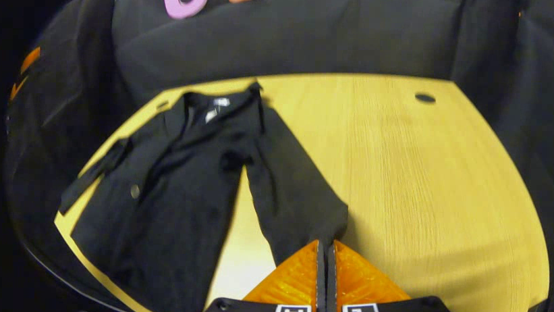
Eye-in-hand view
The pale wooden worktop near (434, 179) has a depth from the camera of 0.29 m.
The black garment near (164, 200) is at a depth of 0.36 m.
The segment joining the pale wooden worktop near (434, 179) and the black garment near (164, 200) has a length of 0.46 m.
